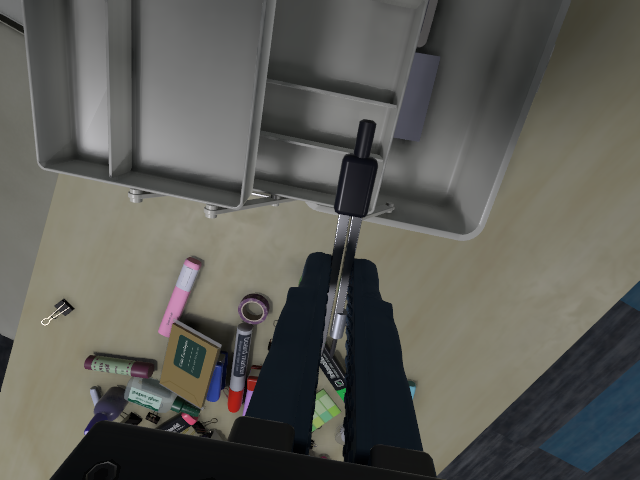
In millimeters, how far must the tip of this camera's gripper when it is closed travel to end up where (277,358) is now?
80

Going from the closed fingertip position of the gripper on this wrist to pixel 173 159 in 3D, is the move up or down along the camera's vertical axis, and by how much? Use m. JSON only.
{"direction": "up", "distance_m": 0.069}

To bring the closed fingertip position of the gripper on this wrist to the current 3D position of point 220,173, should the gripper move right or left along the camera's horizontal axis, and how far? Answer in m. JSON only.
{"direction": "left", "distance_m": 0.076}

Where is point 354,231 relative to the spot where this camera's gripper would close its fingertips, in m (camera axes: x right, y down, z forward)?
(0.005, -0.019, -0.015)

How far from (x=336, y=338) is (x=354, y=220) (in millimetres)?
61

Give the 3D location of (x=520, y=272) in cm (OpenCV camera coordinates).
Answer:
(22.9, 3.7, 40.1)

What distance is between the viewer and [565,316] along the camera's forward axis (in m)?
0.42

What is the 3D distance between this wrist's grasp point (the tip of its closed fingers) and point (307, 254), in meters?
0.25

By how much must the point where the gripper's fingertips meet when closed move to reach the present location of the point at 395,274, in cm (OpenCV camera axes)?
(7.9, 2.6, 24.6)

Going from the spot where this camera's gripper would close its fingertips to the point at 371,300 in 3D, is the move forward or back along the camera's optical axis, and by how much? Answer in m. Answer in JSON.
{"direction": "back", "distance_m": 0.041}

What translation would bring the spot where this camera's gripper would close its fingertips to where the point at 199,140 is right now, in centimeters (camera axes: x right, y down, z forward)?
(-8.8, -8.0, 6.3)

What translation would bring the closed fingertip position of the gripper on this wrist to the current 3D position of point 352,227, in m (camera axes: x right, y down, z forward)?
(0.004, -0.020, -0.016)

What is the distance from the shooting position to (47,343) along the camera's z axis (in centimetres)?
49.1

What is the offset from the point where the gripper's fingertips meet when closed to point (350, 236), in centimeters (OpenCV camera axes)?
(0.4, -1.7, -1.4)

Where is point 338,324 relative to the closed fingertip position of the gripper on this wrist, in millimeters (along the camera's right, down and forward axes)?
(-1, 26, 2)

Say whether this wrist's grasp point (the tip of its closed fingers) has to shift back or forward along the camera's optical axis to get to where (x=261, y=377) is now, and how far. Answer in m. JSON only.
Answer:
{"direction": "back", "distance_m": 0.082}

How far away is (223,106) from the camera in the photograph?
221mm

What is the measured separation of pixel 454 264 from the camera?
404 mm
